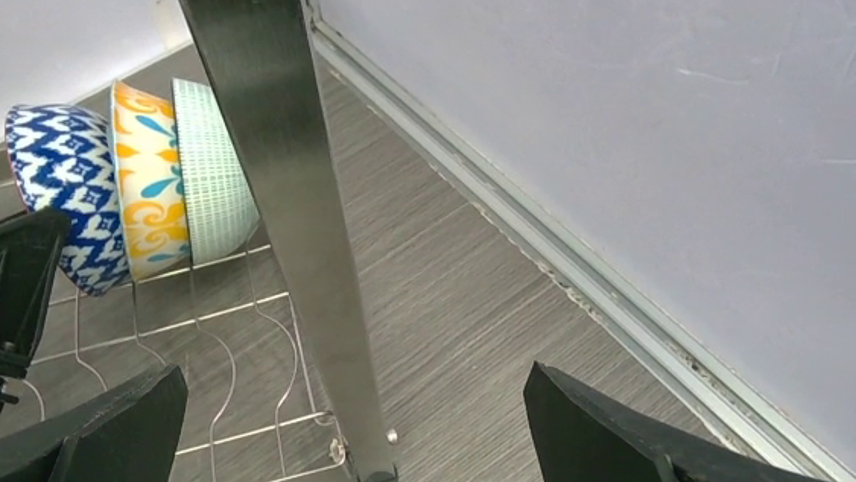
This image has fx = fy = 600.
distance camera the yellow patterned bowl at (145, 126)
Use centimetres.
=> Maybe 32.1 centimetres.
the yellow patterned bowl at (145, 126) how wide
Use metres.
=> It measures about 0.032 metres.
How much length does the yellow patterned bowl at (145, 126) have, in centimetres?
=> About 10.4 centimetres.
